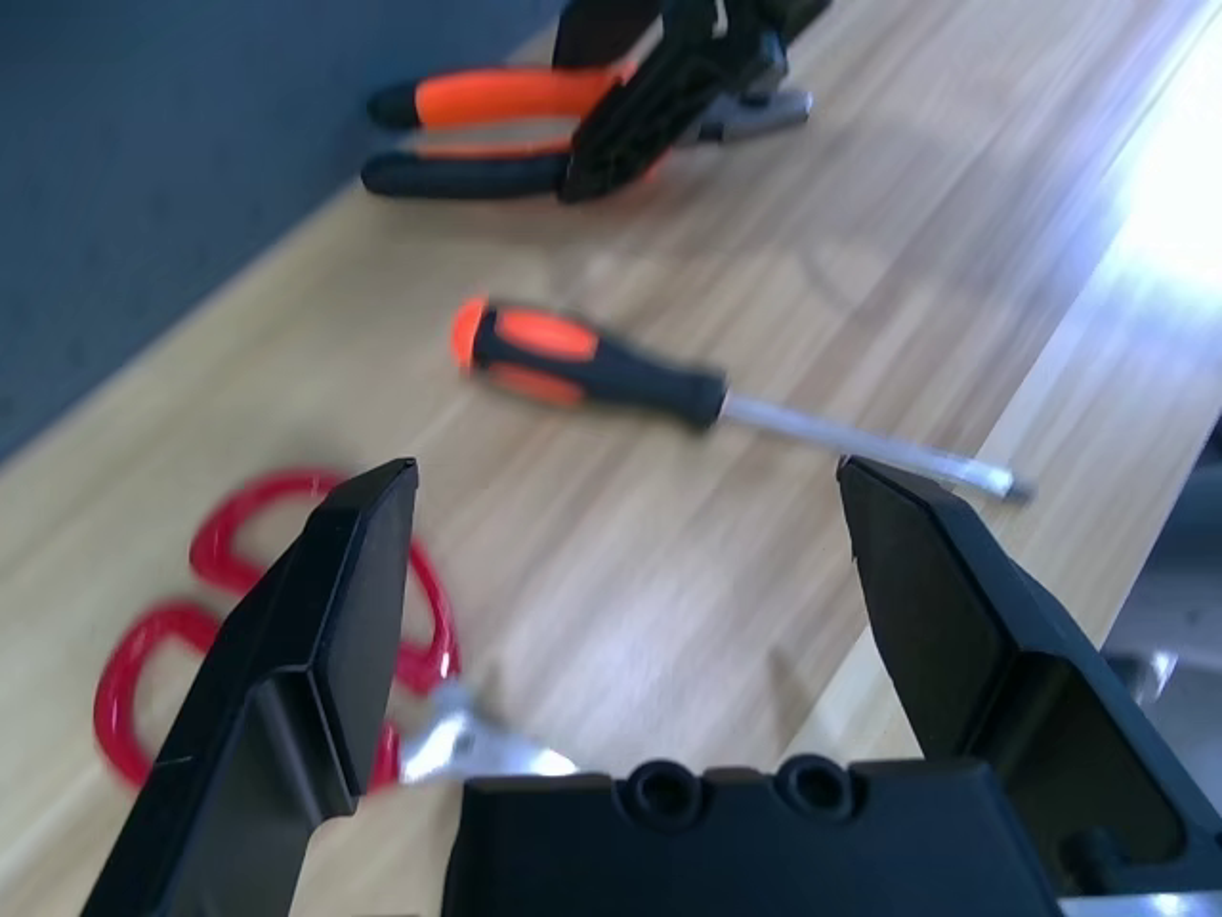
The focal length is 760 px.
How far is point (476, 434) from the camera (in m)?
0.253
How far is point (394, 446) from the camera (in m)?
0.252
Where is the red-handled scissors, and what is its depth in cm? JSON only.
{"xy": [176, 619], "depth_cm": 22.2}
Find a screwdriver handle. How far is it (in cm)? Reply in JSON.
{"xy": [554, 358], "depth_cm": 23.9}
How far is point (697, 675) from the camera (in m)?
0.210
